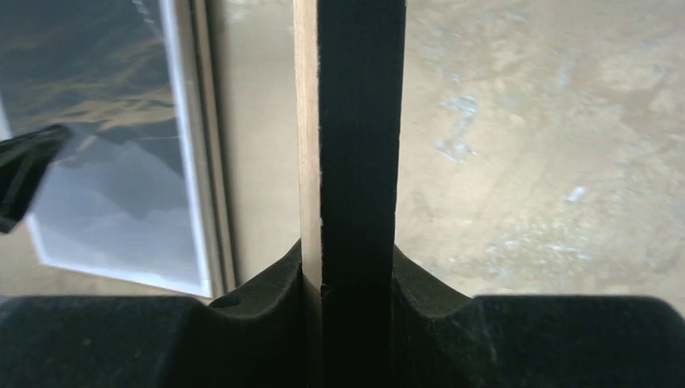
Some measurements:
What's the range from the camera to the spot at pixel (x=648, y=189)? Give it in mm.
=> 286 mm
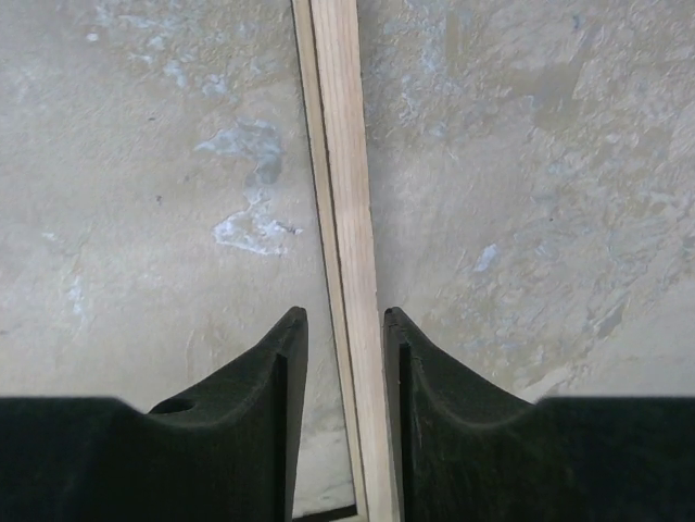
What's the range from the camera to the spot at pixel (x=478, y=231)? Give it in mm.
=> 226 mm
